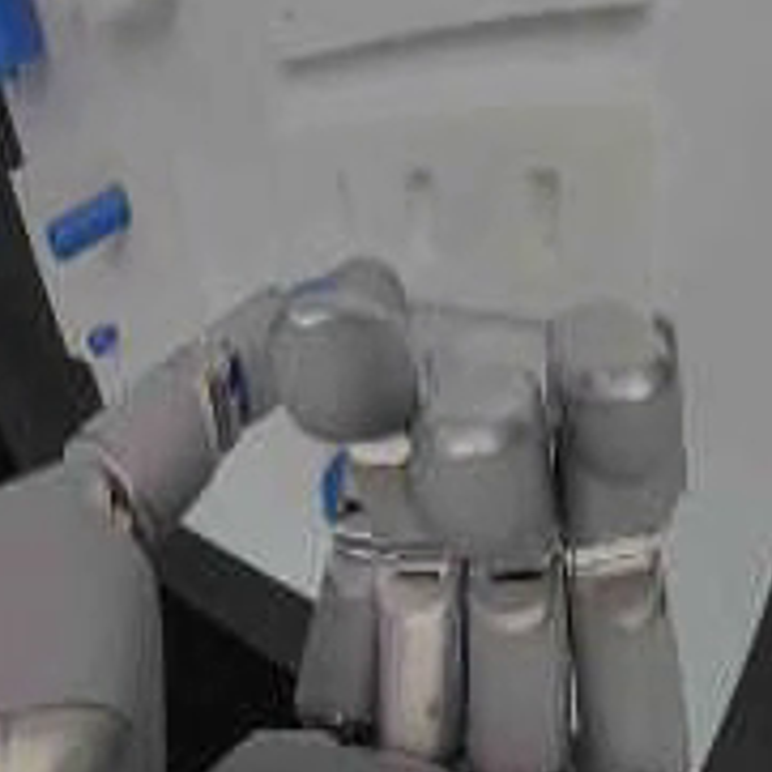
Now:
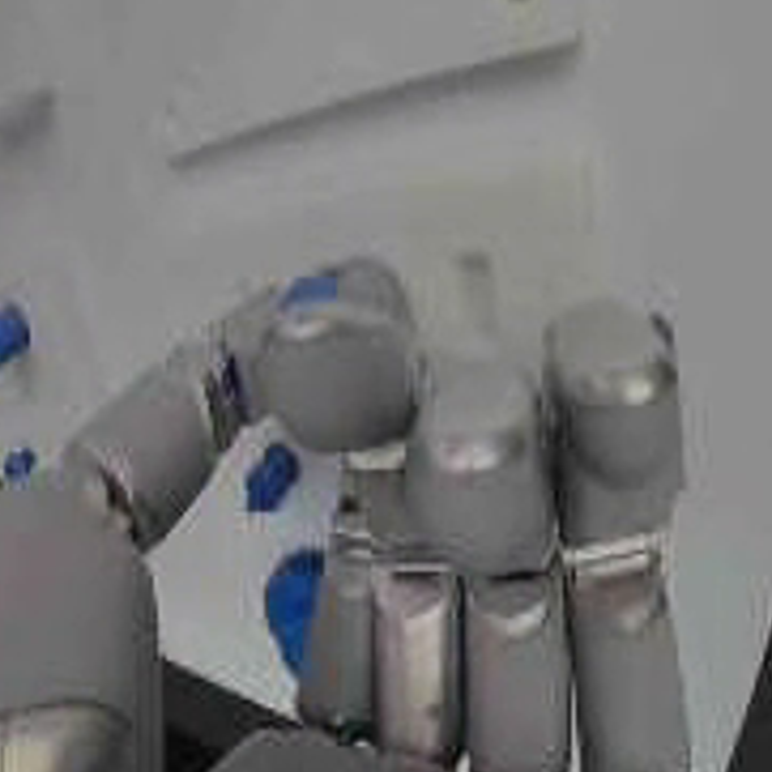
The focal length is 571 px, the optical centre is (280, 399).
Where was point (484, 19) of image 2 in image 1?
out of view
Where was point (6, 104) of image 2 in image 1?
[131, 1]
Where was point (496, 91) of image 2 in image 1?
[575, 40]
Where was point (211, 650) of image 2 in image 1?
[261, 542]
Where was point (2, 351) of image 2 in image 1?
[102, 227]
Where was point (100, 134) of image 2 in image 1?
[219, 36]
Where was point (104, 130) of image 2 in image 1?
[223, 32]
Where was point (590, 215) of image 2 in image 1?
[647, 157]
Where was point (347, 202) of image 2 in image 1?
[439, 118]
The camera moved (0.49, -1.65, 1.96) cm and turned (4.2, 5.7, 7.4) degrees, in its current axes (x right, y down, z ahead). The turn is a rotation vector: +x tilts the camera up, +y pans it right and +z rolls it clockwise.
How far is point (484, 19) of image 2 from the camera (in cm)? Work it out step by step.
Same point in image 1: out of view, so can't triangulate
Estimated depth: about 9.4 cm
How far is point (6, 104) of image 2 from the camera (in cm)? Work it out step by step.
Same point in image 1: (131, 1)
Lens distortion: too large to triangulate
Estimated depth: about 16.1 cm
